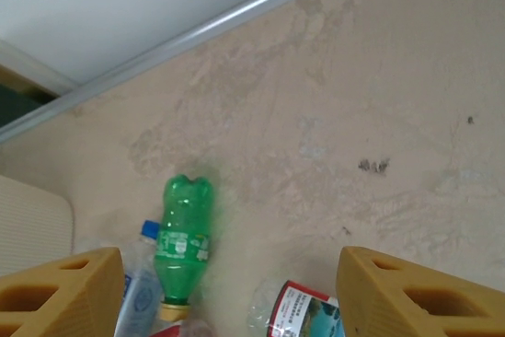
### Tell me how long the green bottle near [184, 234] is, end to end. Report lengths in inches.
It's 6.0 in long.

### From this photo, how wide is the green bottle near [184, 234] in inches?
2.2 in

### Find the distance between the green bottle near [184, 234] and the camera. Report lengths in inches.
Roughly 15.8 in.

